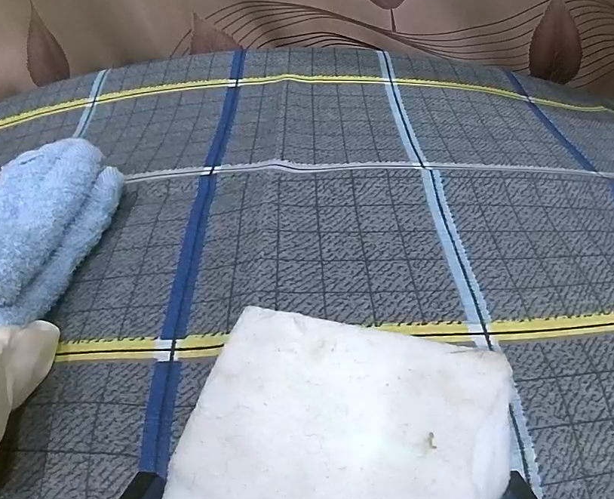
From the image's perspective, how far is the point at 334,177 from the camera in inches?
8.54

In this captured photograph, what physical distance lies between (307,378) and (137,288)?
93 mm

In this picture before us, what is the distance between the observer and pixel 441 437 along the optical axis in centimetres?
8.7

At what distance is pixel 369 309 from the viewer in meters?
0.153

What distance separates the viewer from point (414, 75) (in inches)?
12.29

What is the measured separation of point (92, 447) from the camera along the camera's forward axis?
11.6 centimetres

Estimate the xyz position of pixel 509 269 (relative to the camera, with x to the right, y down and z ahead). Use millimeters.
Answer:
(77, 5, 166)

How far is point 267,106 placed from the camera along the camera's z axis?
280mm

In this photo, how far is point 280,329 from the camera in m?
0.111

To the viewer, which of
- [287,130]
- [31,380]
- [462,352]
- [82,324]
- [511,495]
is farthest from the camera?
[287,130]

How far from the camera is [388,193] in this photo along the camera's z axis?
0.206 m

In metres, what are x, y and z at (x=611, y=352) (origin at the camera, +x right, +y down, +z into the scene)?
(0.106, 0.030, 0.133)

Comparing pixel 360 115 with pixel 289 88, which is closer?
pixel 360 115

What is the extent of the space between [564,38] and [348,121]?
234 millimetres

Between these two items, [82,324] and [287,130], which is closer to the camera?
[82,324]

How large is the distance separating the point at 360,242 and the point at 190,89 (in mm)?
191

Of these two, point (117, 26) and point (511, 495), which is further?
point (117, 26)

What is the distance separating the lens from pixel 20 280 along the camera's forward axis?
0.461 feet

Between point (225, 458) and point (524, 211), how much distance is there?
0.171m

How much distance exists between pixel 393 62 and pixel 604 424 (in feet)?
0.939

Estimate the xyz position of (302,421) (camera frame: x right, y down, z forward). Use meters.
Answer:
(-0.001, 0.035, 0.092)

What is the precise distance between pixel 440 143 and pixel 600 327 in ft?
0.455

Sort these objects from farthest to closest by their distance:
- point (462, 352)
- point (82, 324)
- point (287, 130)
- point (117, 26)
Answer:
point (117, 26), point (287, 130), point (82, 324), point (462, 352)
